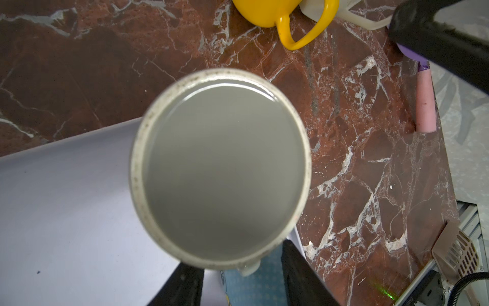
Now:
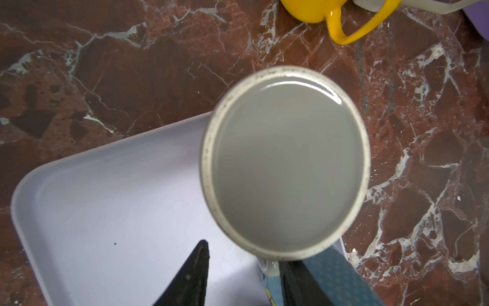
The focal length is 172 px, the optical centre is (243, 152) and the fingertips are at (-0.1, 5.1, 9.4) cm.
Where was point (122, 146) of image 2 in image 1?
[45, 153]
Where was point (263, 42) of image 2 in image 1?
[216, 42]
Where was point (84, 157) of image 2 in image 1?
out of view
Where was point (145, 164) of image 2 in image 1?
[78, 173]
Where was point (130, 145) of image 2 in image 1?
[55, 152]
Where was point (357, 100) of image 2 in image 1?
[307, 103]
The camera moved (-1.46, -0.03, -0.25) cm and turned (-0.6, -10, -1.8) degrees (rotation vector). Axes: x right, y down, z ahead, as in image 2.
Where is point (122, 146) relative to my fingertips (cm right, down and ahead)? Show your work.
Match in image 1: (45, 153)
Lens distortion: small
Without the rotation = (45, 153) rotated by (0.6, 10, 1.8) degrees = (104, 146)
Parallax in x = 104 − 122 = -18 px
Pixels from centre = 104 − 243 = -139 px
Depth = (focal length × move right − pixels from centre × move ahead) / parallax = (172 × (-1.46) − (-139) × (-0.25)) / (-18) = (-251.12 − 34.75) / (-18) = -285.87 / (-18) = 15.9 cm
Right of the camera = (x − centre x) × depth / focal length = (122 − 243) × 15.9 / 172 = -11.2 cm
Down from the camera = (y − centre y) × depth / focal length = (146 − 152) × 15.9 / 172 = -0.6 cm
Offset = (right, down, depth) − fingertips = (-11.2, -0.6, 15.9) − (-0.1, 5.1, 9.4) = (-11.1, -5.7, 6.5) cm
Would closing now pinch that exact spot? no
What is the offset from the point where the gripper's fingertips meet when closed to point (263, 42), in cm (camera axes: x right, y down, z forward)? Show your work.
Match in image 1: (216, 42)
Lens distortion: small
Without the rotation = (216, 42) rotated by (0.6, 10, 1.8) degrees = (250, 40)
Parallax in x = 250 − 263 = -13 px
Pixels from centre = 250 − 243 = 7 px
Depth = (focal length × move right − pixels from centre × move ahead) / parallax = (172 × (-1.46) − 7 × (-0.25)) / (-13) = (-251.12 − (-1.75)) / (-13) = -249.37 / (-13) = 19.2 cm
Right of the camera ≈ 2.2 cm
Down from the camera ≈ -11.5 cm
Offset = (right, down, depth) − fingertips = (2.2, -11.5, 19.2) − (-0.1, 5.1, 9.4) = (2.3, -16.6, 9.8) cm
Would closing now pinch that exact spot? no
